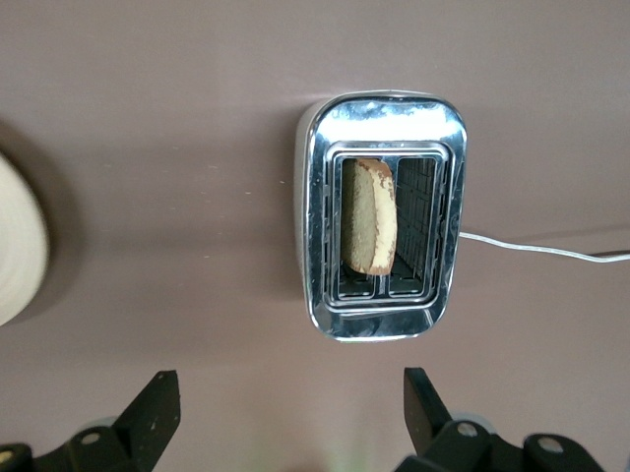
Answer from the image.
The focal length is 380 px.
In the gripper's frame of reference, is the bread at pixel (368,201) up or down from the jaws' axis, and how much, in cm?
up: 7.1 centimetres
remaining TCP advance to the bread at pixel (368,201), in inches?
around 7.3 inches
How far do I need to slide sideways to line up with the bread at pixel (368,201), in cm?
right: 5.8 centimetres
